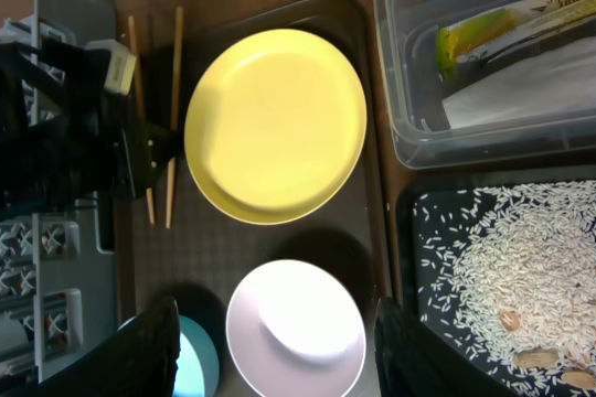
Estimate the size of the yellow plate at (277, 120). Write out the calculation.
Physical size ≈ 18.6 cm
Edges: (275, 30), (275, 223)
Size in pixels = 223 - 30 = 193 px
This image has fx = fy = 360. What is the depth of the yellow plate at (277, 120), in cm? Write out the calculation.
Depth = focal length · physical size / size in pixels = 360 · 18.6 / 193 = 34.7 cm
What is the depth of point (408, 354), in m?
0.07
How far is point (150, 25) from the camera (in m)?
0.43
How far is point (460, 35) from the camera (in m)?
0.28
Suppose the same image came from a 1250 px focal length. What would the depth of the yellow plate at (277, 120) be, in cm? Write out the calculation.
Depth = focal length · physical size / size in pixels = 1250 · 18.6 / 193 = 120.5 cm
